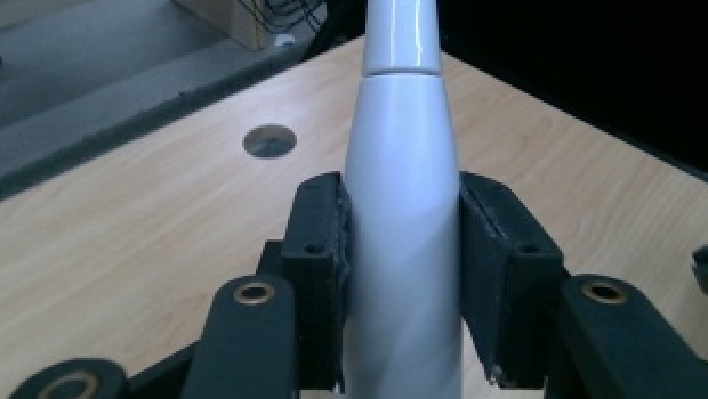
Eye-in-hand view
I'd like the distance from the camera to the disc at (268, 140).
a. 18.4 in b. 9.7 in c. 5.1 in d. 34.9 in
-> a. 18.4 in
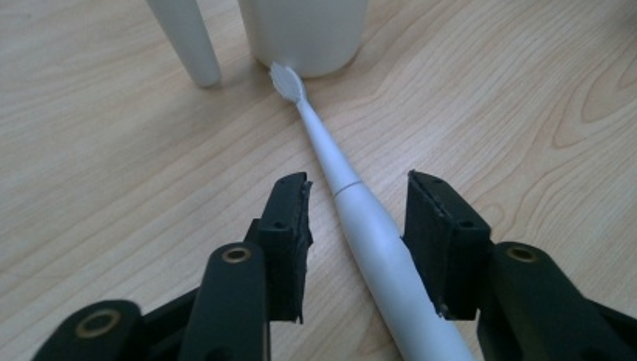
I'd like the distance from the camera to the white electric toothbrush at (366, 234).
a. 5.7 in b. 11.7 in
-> a. 5.7 in
